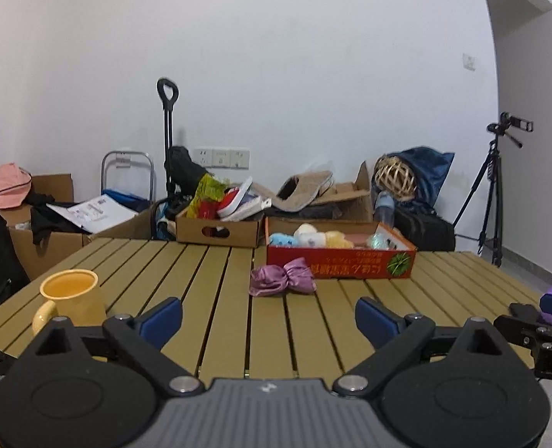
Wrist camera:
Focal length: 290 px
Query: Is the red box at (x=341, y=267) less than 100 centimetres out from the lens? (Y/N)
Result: Y
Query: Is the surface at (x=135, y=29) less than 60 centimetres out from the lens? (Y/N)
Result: N
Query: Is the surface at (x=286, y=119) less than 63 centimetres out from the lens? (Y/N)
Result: N
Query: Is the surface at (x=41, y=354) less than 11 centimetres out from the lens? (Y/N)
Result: Y
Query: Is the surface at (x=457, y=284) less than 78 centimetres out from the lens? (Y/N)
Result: Y
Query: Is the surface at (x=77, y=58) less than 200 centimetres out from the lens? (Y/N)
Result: Y
